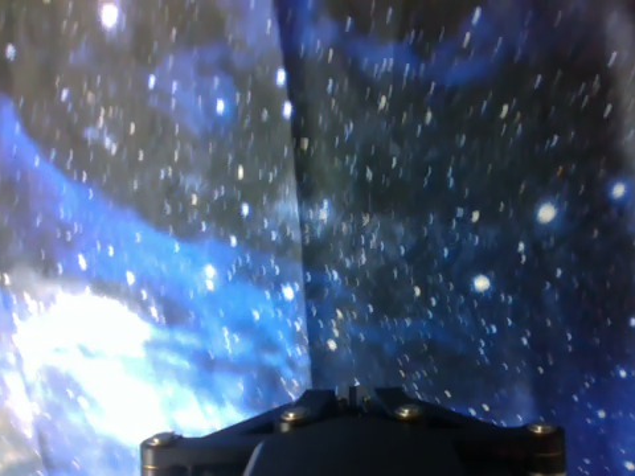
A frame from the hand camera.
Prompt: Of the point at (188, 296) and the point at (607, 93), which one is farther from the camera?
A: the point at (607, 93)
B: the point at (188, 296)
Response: B: the point at (188, 296)

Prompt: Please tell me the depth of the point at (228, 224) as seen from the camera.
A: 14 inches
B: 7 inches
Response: A: 14 inches

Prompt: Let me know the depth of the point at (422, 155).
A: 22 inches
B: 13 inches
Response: B: 13 inches

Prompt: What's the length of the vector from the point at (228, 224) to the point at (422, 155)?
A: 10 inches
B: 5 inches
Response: B: 5 inches

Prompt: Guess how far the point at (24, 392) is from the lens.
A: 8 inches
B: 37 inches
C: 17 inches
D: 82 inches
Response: C: 17 inches

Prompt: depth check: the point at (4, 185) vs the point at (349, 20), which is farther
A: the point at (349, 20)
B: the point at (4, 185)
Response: B: the point at (4, 185)

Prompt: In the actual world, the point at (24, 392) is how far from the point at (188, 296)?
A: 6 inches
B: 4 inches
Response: A: 6 inches

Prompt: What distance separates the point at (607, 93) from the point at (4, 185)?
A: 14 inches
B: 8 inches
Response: A: 14 inches

